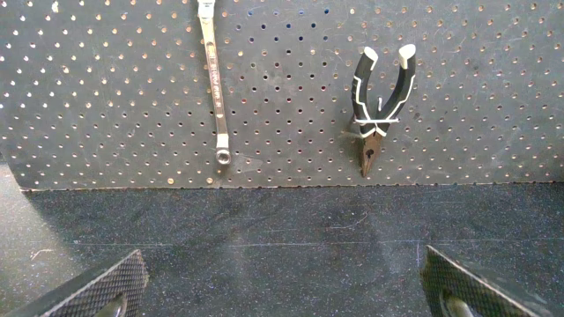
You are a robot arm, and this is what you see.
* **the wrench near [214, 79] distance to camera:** 11.9 in.
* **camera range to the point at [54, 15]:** 11.3 in.
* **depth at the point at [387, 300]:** 9.4 in.
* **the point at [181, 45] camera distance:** 11.8 in.
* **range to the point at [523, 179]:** 14.5 in.
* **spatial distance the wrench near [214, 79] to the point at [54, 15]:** 6.8 in.
